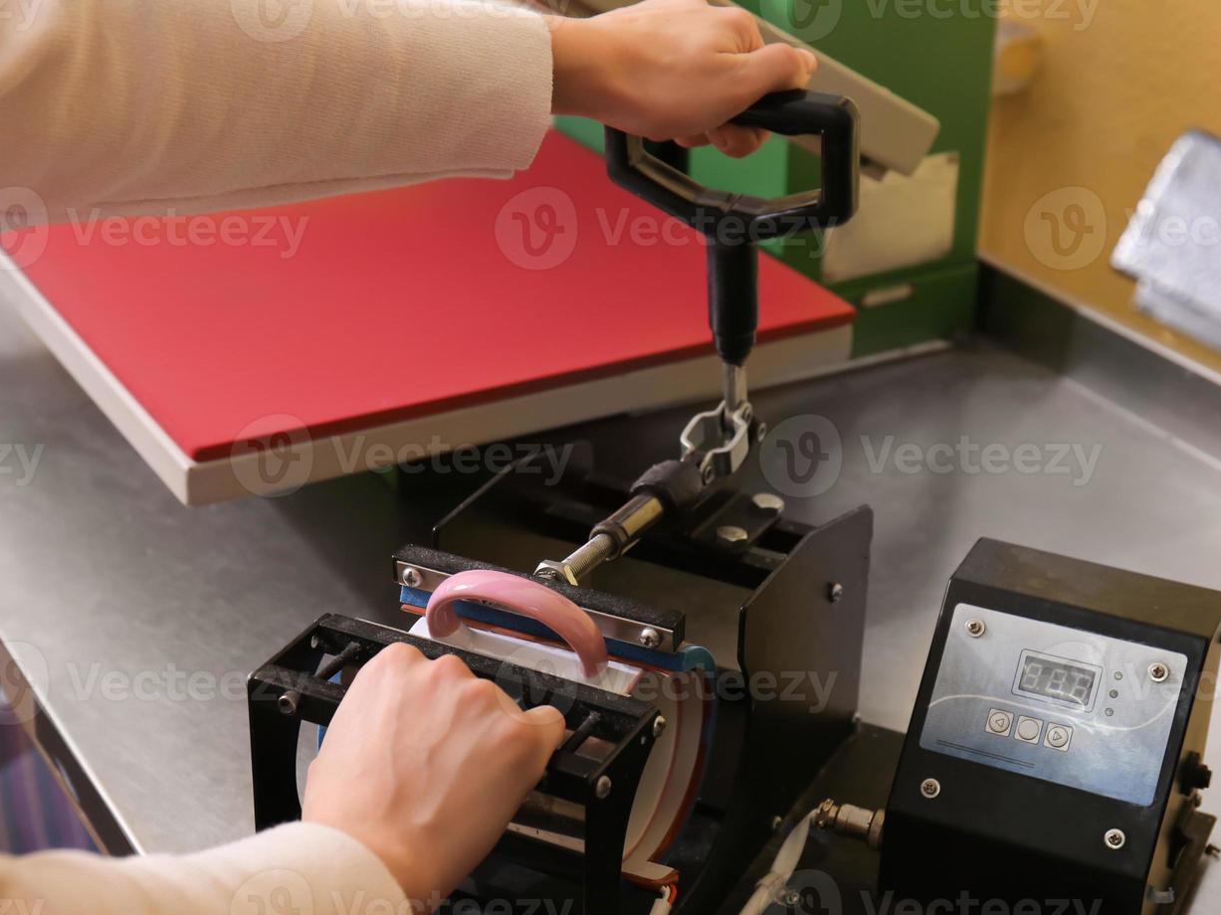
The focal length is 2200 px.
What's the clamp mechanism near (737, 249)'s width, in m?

approx. 0.112 m

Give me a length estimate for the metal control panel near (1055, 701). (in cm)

approx. 10.1 cm

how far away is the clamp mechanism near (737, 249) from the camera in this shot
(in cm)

approx. 105.7 cm

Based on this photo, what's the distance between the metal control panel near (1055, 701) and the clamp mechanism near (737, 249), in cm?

approx. 27.1 cm

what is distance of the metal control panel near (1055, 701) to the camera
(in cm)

approx. 93.7 cm

